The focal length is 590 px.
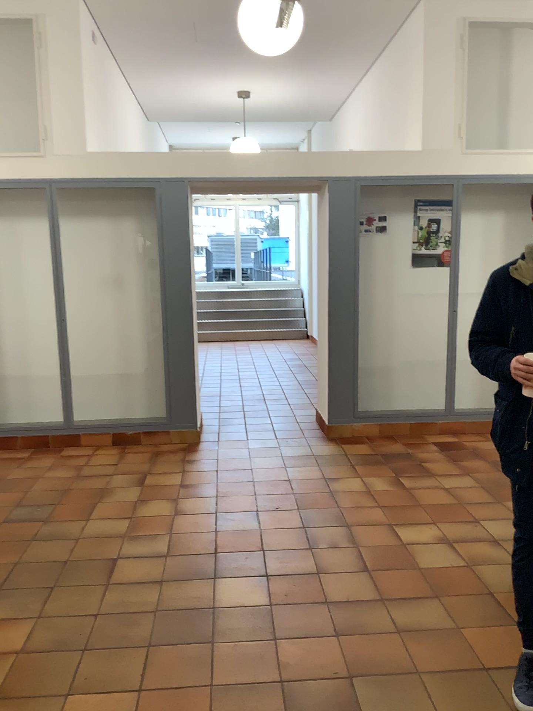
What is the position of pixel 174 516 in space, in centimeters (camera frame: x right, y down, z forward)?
(-54, 101, 353)

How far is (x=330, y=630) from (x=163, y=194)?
3541mm

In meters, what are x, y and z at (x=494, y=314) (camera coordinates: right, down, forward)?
(0.88, -0.13, 2.27)

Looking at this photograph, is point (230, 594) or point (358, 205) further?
point (358, 205)

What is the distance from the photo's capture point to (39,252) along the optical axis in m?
4.79

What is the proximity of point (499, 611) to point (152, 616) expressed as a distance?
4.86 feet

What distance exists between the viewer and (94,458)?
15.1 ft

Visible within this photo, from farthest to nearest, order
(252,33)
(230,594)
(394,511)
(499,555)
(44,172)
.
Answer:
(44,172) > (394,511) > (252,33) > (499,555) > (230,594)

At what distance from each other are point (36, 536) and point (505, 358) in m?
2.64

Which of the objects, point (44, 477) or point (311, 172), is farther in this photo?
point (311, 172)

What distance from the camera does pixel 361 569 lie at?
2.89 metres

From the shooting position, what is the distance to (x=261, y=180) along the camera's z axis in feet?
16.1

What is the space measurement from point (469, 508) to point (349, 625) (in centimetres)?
143

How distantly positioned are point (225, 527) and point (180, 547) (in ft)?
1.05

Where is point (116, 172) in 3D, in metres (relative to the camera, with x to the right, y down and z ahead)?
(-1.17, -1.38, 4.64)

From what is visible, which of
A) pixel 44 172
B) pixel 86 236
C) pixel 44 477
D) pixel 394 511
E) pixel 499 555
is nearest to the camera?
pixel 499 555

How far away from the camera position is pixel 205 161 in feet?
15.6

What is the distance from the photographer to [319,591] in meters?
2.70

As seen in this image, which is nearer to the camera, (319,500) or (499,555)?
(499,555)

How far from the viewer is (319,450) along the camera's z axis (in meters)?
4.72

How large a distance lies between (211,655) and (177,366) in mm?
2929

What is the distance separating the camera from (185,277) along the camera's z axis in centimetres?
487

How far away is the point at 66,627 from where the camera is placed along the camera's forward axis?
2.45 metres
